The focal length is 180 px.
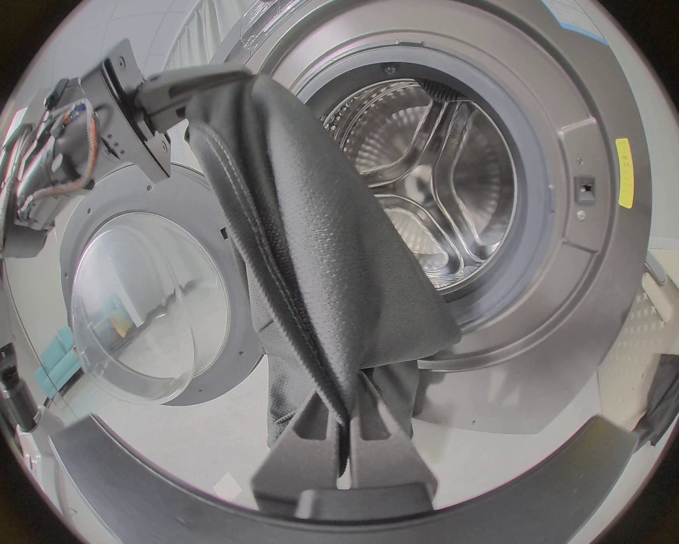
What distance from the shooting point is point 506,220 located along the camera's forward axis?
0.321 m

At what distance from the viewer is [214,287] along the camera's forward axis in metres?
0.258

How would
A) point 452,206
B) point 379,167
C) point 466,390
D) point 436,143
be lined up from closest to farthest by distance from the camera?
point 466,390 < point 436,143 < point 452,206 < point 379,167

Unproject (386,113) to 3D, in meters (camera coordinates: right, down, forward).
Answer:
(0.112, -0.386, 0.356)

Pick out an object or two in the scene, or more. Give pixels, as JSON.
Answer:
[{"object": "garment", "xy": [319, 234]}]

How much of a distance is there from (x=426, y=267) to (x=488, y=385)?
0.350 meters

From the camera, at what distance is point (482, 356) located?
181 mm

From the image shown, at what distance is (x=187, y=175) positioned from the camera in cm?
20.4

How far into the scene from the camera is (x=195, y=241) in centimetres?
23.1

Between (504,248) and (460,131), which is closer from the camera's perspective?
(504,248)

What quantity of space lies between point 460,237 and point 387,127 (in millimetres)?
323

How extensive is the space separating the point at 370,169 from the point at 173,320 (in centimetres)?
54.0

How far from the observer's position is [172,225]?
0.210m

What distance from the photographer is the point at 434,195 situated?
37.7cm

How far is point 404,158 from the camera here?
1.226 feet

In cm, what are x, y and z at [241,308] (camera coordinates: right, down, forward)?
(-16.4, 6.1, 28.0)

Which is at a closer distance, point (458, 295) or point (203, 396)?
point (458, 295)

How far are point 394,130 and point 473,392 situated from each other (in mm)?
550
